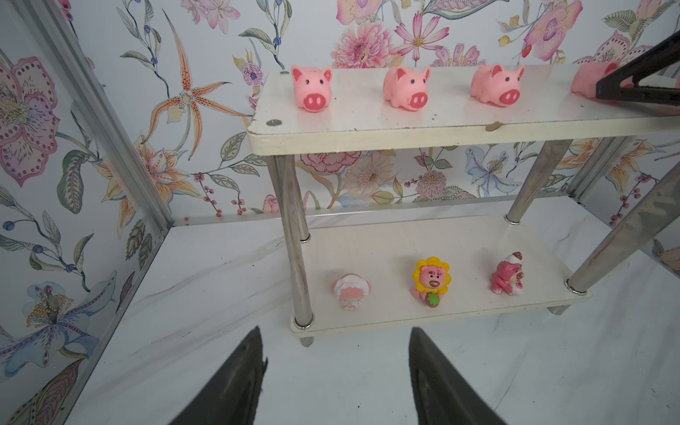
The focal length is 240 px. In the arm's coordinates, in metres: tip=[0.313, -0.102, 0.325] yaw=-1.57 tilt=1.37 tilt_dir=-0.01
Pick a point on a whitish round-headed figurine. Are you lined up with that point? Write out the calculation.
Whitish round-headed figurine: at (350, 288)
Spot straight below the gripper: below the picture
Error right in the picture ≈ 0.024 m
Error up in the picture ≈ 0.154 m
Picture right, in the arm's axes = (cos(yaw), sin(yaw)) = (cos(-1.57), sin(-1.57)) = (0.001, -1.000)
Picture up, in the arm's axes = (-sin(yaw), cos(yaw)) = (1.000, 0.001)
Move = error right × picture right + error up × picture up = 0.024 × (0.001, -1.000) + 0.154 × (1.000, 0.001) = (0.154, -0.024) m
Target = tip + move = (0.313, -0.102) + (0.154, -0.024) = (0.467, -0.126) m
Length of the move = √(0.154² + (-0.024)²) = 0.156 m
Lined up (within 0.02 m)? 0.156 ≥ 0.02, so no
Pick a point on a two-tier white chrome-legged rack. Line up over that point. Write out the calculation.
Two-tier white chrome-legged rack: at (379, 251)
Spot straight below the gripper: below the picture
Error right in the picture ≈ 0.087 m
Error up in the picture ≈ 0.264 m
Picture right, in the arm's axes = (cos(yaw), sin(yaw)) = (cos(-1.57), sin(-1.57)) = (0.001, -1.000)
Picture up, in the arm's axes = (-sin(yaw), cos(yaw)) = (1.000, 0.001)
Move = error right × picture right + error up × picture up = 0.087 × (0.001, -1.000) + 0.264 × (1.000, 0.001) = (0.264, -0.087) m
Target = tip + move = (0.313, -0.102) + (0.264, -0.087) = (0.577, -0.189) m
Length of the move = √(0.264² + (-0.087)²) = 0.278 m
Lined up to begin with (within 0.02 m)? 0.278 ≥ 0.02, so no
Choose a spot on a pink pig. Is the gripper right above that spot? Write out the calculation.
Pink pig: at (312, 81)
Spot straight below the gripper: below the picture
Error right in the picture ≈ -0.020 m
Error up in the picture ≈ 0.159 m
Picture right, in the arm's axes = (cos(yaw), sin(yaw)) = (cos(-1.57), sin(-1.57)) = (0.001, -1.000)
Picture up, in the arm's axes = (-sin(yaw), cos(yaw)) = (1.000, 0.001)
Move = error right × picture right + error up × picture up = -0.020 × (0.001, -1.000) + 0.159 × (1.000, 0.001) = (0.159, 0.020) m
Target = tip + move = (0.313, -0.102) + (0.159, 0.020) = (0.472, -0.082) m
Length of the move = √(0.159² + 0.020²) = 0.160 m
Lined up (within 0.02 m)? 0.160 ≥ 0.02, so no
